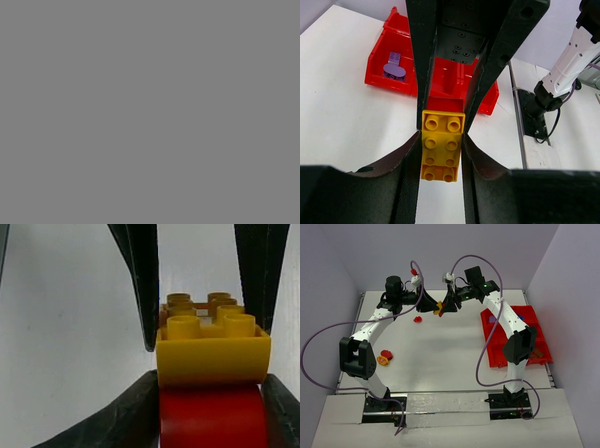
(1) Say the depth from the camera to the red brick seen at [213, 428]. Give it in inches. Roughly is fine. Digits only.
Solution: 5
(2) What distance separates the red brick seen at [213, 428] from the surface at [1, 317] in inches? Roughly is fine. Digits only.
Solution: 18
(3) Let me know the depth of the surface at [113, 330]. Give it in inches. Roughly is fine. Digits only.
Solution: 19
